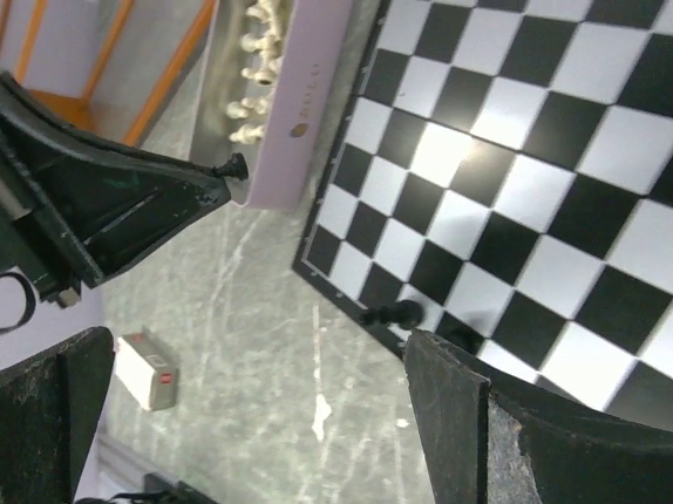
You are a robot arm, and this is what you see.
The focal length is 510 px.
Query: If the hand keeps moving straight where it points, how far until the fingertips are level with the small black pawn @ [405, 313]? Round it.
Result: Around 10 cm
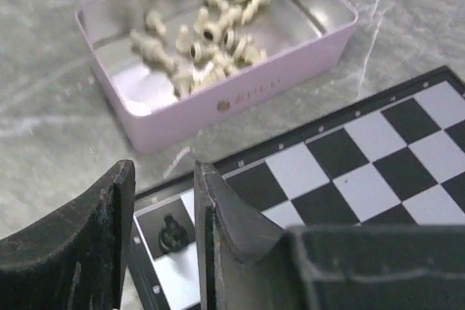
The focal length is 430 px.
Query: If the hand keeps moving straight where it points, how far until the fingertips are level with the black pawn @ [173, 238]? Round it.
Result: Around 3 cm
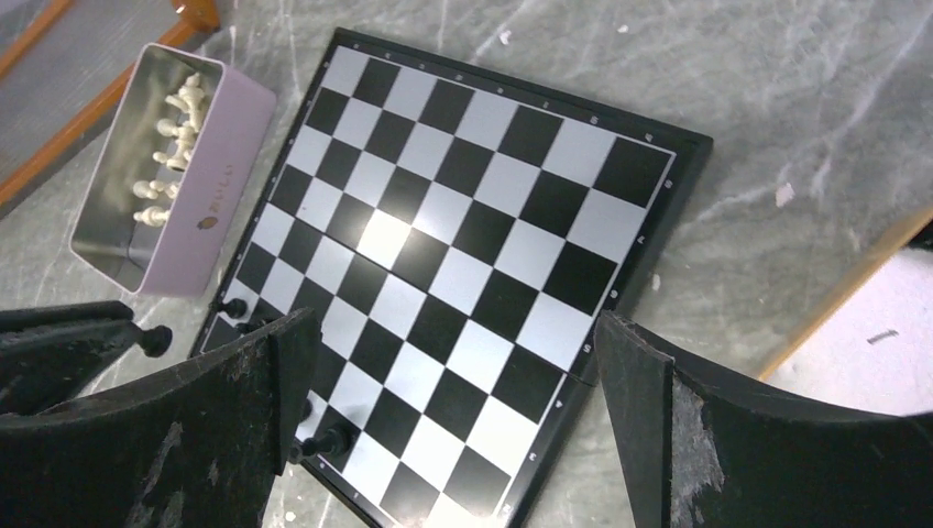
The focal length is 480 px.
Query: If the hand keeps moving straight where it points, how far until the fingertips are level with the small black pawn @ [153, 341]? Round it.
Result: Around 3 cm
